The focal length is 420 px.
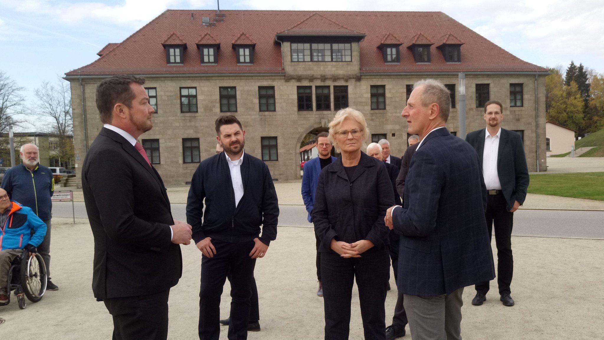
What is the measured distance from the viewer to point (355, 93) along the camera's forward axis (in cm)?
3106

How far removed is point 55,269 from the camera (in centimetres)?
748

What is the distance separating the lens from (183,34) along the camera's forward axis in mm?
31469

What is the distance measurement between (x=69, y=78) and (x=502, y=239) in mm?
30403

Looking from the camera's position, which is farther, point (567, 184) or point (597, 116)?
point (597, 116)

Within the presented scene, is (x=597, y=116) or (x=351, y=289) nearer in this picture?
(x=351, y=289)

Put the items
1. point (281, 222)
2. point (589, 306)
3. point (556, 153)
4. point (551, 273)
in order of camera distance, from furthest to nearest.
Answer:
1. point (556, 153)
2. point (281, 222)
3. point (551, 273)
4. point (589, 306)

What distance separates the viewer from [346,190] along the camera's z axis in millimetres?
3338

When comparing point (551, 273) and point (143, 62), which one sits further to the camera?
point (143, 62)

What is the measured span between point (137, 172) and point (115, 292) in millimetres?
708

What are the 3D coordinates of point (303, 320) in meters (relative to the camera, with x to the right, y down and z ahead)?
(0.02, 1.69, 4.73)

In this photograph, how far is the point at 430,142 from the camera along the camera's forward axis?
2.60 m

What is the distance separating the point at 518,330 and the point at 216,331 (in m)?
2.97

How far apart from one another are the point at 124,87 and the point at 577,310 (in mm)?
4961

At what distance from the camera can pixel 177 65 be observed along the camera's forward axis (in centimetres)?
2989

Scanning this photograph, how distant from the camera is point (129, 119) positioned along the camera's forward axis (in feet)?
8.53

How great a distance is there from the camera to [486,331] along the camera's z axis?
4.18 metres

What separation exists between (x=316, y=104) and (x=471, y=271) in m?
29.1

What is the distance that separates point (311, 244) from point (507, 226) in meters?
4.41

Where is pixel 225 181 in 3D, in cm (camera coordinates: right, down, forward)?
(-74, 11, 408)

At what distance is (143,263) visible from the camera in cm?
252

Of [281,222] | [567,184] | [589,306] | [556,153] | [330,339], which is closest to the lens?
[330,339]

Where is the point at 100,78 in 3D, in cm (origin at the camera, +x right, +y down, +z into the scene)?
(-1395, -630, 2900)
